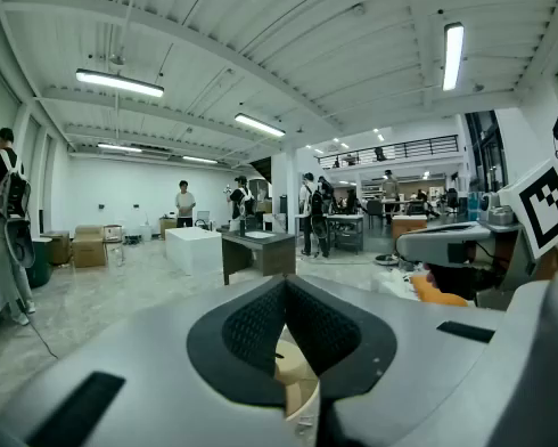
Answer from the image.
Looking at this photo, what's the depth of the surface at (186, 138)? Tell me briefly. -> Seen from the camera, the surface at (186, 138) lies at a depth of 14 ft.
Looking at this photo, what's the depth of the surface at (337, 258)? Tell me briefly. -> Seen from the camera, the surface at (337, 258) lies at a depth of 11 ft.
Looking at this photo, what's the depth of the surface at (280, 149)? Tell me briefly. -> Seen from the camera, the surface at (280, 149) lies at a depth of 16 ft.
